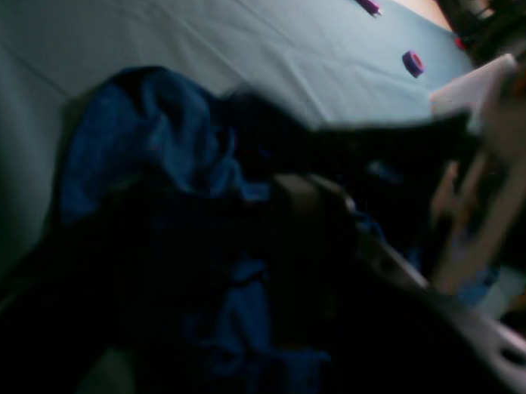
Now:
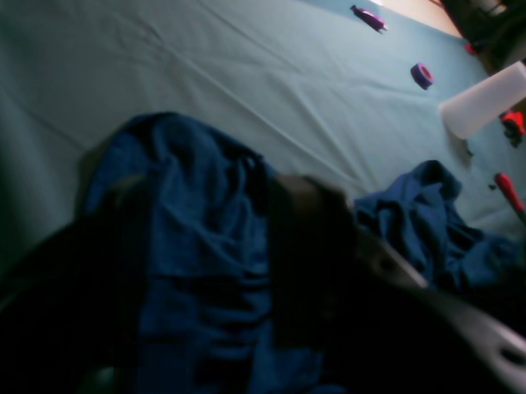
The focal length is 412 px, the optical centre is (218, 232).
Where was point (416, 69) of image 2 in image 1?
[407, 56]
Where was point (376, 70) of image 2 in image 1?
[369, 53]
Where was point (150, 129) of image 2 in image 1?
[139, 83]
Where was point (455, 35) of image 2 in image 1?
[446, 29]
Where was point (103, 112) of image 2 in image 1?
[91, 61]
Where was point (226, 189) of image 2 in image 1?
[215, 150]
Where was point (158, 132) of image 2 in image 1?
[147, 87]
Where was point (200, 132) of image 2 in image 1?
[191, 90]
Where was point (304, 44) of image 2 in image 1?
[299, 19]
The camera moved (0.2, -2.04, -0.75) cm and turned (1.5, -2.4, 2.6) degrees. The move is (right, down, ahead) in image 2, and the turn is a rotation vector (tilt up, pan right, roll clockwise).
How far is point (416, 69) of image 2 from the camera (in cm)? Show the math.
In image 1: (407, 56)
Lens distortion: small
Without the rotation = (407, 56) rotated by (-1.5, 2.4, -2.6) degrees = (418, 56)
Parallax in y = 56 - 69 = -13 px
Pixels from centre = 56 - 232 = -176 px
Depth = (focal length * move down - pixels from centre * move ahead) / parallax = (412 * (-2.04) - (-176) * (-0.75)) / (-13) = (-840.48 - 132) / (-13) = -972.48 / (-13) = 74.8 cm
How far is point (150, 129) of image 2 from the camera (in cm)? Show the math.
In image 1: (139, 83)
Lens distortion: small
Without the rotation = (139, 83) rotated by (-1.5, 2.4, -2.6) degrees = (151, 99)
Parallax in y = 99 - 129 = -30 px
Pixels from centre = 99 - 232 = -133 px
Depth = (focal length * move down - pixels from centre * move ahead) / parallax = (412 * (-2.04) - (-133) * (-0.75)) / (-30) = (-840.48 - 99.75) / (-30) = -940.23 / (-30) = 31.3 cm
